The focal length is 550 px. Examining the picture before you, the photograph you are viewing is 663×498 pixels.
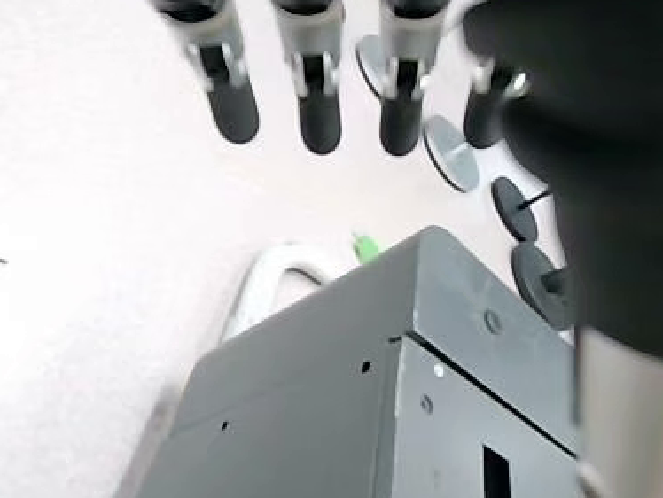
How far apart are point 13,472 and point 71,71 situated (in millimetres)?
551

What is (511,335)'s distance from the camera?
1.592ft

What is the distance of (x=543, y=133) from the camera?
0.062 meters

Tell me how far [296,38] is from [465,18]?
79 mm

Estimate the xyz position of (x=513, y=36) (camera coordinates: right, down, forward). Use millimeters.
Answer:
(20, -23, 62)

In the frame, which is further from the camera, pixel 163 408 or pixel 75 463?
pixel 163 408

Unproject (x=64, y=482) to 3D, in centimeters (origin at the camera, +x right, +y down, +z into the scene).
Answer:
(-27.5, 24.3, 57.8)

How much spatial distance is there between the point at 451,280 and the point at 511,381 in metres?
0.101

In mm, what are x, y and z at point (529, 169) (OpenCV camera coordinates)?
(24, -10, 66)

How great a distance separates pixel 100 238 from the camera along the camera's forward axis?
2.466 feet

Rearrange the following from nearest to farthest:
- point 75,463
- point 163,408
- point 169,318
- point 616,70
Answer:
point 616,70
point 75,463
point 163,408
point 169,318

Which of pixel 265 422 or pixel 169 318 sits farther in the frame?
pixel 169 318

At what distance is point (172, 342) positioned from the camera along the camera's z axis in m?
0.743

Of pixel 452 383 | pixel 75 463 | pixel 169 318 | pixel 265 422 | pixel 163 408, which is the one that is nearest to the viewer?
pixel 452 383

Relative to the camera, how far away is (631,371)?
62 millimetres

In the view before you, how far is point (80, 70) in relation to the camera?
86.6cm

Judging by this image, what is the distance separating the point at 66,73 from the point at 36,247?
283 millimetres

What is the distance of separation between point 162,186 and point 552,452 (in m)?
0.656

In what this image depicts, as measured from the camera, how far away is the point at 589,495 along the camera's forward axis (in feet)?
0.248

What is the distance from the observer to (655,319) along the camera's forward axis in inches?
2.27

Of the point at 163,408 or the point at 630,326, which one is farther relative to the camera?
the point at 163,408

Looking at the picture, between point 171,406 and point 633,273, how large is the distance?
706 mm

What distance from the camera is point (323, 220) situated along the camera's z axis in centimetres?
109.3
